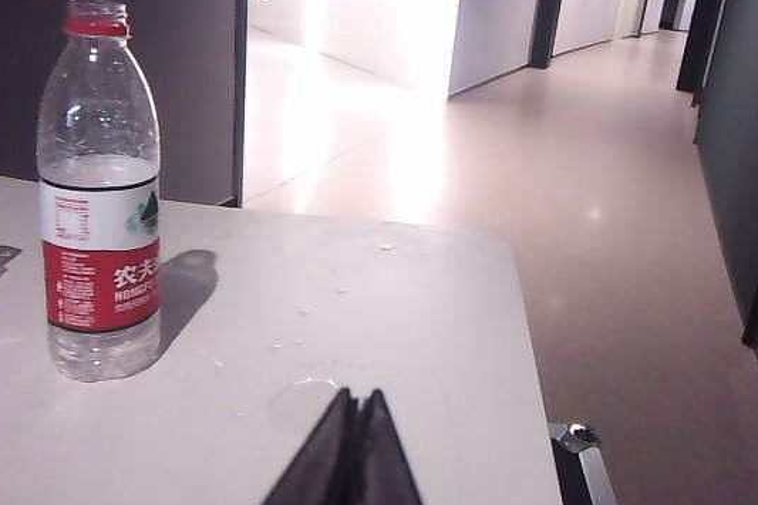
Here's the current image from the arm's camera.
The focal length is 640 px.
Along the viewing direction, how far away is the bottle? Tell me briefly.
Approximately 36.1 cm.
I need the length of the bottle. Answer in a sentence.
I'd put the bottle at 23.1 cm.
